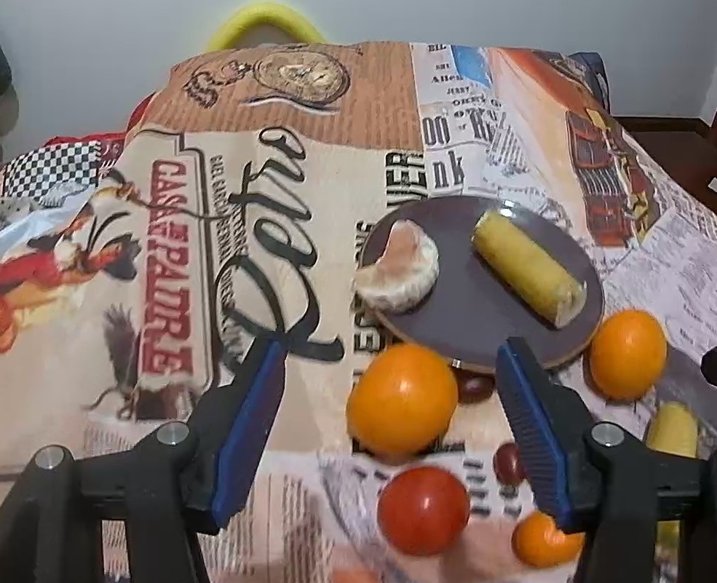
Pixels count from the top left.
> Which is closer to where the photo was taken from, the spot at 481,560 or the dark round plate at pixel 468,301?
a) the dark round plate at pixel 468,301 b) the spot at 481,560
b
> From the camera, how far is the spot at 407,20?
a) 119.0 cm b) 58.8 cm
a
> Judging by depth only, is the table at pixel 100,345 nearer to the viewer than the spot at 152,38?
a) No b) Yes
b
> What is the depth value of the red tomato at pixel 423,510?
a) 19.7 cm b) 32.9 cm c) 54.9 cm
a
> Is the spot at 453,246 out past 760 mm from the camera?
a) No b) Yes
a
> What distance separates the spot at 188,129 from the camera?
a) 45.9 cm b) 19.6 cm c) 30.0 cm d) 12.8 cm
a
